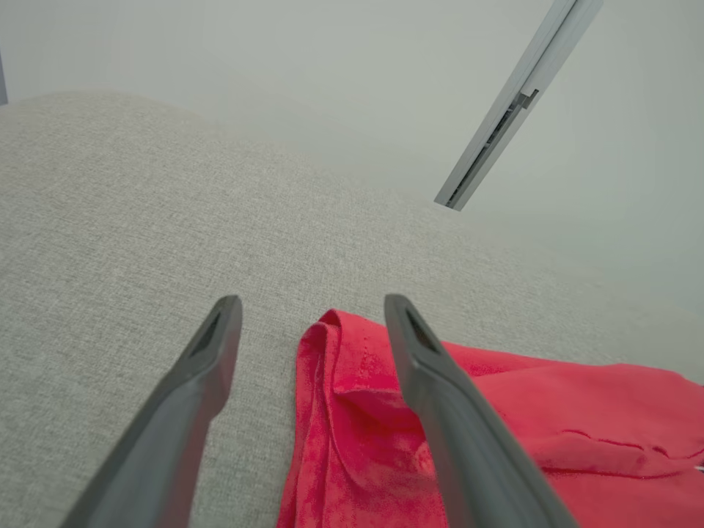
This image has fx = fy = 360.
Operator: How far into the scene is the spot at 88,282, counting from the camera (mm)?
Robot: Approx. 166 millimeters.
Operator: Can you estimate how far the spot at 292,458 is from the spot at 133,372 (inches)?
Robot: Approx. 3 inches.
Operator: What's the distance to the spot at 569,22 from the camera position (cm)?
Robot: Approx. 62 centimeters.
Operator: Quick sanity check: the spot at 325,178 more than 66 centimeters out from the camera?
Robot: No.
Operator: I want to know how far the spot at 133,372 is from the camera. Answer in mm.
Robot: Approx. 143 millimeters.
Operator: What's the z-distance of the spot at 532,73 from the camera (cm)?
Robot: Approx. 67 centimeters.
